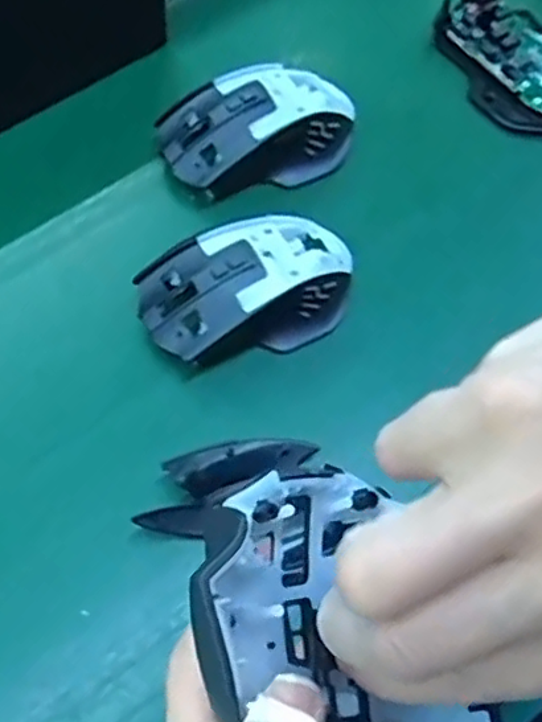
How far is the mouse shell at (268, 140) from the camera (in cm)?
42.7
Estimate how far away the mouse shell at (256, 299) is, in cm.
38.6
